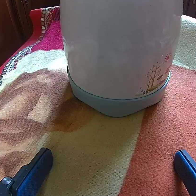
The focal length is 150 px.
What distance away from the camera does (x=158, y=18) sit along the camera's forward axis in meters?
0.072

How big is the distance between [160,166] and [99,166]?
0.158 ft

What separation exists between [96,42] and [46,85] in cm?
10.0

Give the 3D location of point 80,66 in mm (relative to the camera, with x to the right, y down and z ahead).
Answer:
(-13, -24, 108)

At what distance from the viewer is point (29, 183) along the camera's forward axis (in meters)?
0.072

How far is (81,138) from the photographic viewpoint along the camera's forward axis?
11.8 centimetres

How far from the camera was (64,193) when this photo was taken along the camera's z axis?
0.089 meters

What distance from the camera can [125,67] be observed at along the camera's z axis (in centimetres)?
9.6

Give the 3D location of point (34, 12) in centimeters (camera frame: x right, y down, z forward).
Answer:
(-14.5, -19.1, 26.3)

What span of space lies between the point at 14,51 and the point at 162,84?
73.4 centimetres

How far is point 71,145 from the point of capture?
11.5 centimetres

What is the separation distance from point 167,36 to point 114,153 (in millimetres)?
95

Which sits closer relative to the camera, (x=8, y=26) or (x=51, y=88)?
(x=51, y=88)

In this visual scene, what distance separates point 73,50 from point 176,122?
0.110 m

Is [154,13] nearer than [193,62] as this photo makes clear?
Yes

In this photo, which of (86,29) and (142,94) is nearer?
(86,29)

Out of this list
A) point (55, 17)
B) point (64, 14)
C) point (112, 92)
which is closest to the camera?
point (64, 14)

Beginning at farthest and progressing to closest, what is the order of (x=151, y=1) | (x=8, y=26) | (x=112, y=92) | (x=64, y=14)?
(x=8, y=26) > (x=112, y=92) > (x=64, y=14) > (x=151, y=1)

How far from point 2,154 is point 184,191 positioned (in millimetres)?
165

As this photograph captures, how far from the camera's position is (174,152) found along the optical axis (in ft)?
0.338

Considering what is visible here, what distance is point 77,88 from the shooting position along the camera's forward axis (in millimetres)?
130

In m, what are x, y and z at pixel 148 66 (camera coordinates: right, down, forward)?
(0.034, -0.023, 0.095)

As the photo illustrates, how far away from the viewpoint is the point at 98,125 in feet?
0.411
